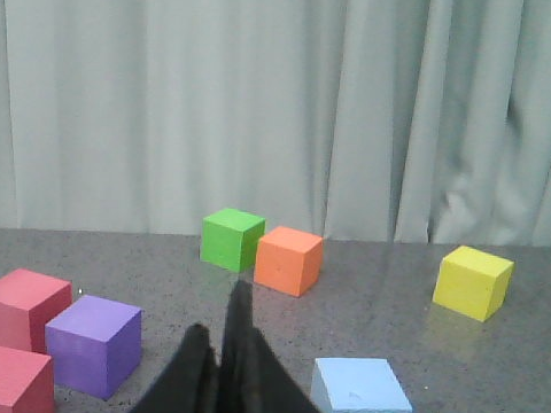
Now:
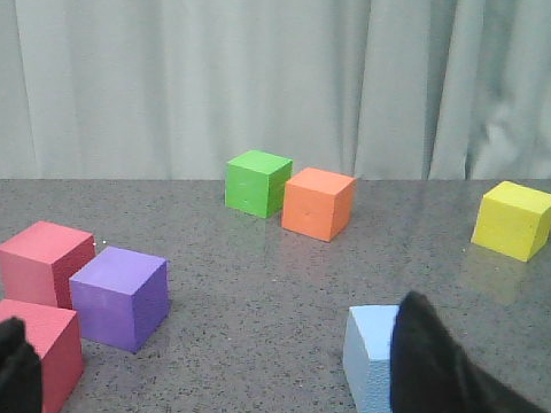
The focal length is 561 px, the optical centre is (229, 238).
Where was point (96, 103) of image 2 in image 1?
[80, 158]
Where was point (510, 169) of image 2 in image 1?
[469, 235]
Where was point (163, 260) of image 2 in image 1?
[138, 310]
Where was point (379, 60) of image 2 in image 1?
[347, 129]
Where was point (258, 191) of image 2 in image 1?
[232, 246]
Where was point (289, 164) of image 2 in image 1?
[262, 222]
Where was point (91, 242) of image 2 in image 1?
[68, 290]
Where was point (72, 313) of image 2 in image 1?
[47, 358]
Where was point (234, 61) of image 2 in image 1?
[213, 125]
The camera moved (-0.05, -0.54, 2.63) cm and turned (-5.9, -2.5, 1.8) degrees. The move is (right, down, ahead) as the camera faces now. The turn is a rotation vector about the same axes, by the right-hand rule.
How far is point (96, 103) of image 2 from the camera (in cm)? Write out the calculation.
Match in image 1: (80, 158)
Lens distortion: small
Without the rotation = (80, 158) rotated by (5.9, 2.5, -1.8) degrees = (100, 104)
Parallax in x = 100 - 96 = 4 px, too small to triangulate
Estimated depth ≈ 74.8 cm
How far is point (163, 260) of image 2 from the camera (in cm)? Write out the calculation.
Match in image 1: (138, 310)
Lens distortion: small
Without the rotation = (138, 310) rotated by (5.9, 2.5, -1.8) degrees = (165, 254)
Parallax in y = 254 - 260 = -6 px, too small to triangulate
Estimated depth ≈ 49.2 cm
